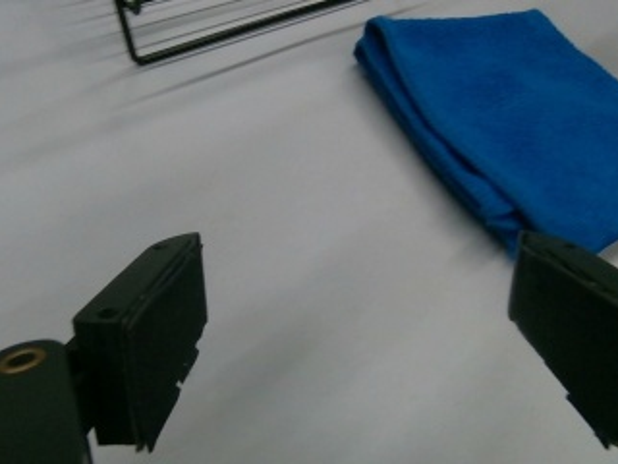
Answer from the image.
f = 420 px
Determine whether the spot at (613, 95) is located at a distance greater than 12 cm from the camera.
Yes
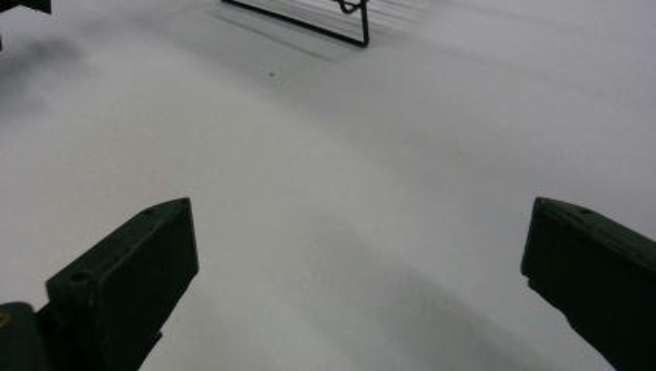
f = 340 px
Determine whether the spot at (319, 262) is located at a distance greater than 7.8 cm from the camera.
Yes
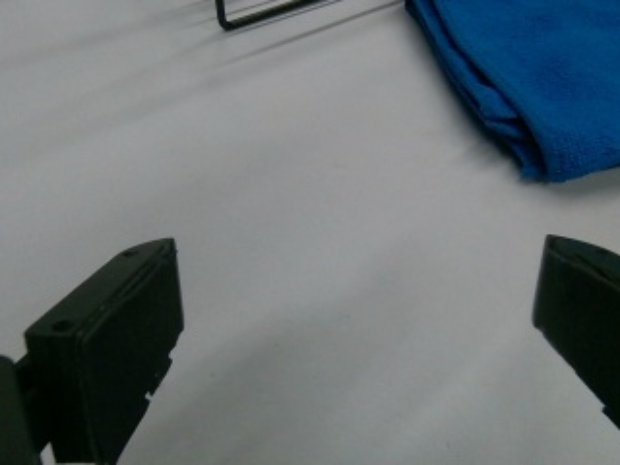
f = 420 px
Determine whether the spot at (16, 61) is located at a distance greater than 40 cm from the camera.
No
